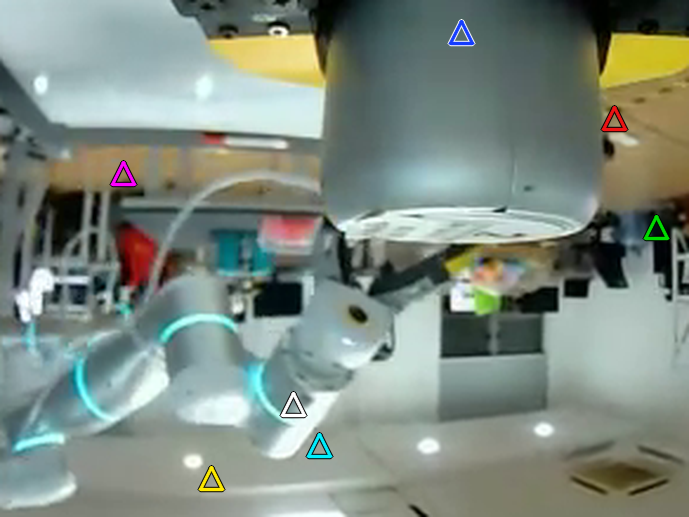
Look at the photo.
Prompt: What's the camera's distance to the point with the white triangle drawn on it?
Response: 0.55 m.

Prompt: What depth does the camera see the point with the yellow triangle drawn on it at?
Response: 3.91 m.

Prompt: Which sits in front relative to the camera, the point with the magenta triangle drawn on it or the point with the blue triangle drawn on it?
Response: The point with the blue triangle drawn on it.

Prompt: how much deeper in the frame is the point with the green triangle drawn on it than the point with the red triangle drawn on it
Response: 2.07 m.

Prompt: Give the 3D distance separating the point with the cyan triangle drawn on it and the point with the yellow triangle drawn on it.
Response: 1.27 m.

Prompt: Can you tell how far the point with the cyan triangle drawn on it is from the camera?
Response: 4.79 m.

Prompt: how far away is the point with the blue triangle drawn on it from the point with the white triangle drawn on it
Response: 0.53 m.

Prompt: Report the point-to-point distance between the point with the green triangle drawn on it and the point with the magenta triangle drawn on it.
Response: 5.07 m.

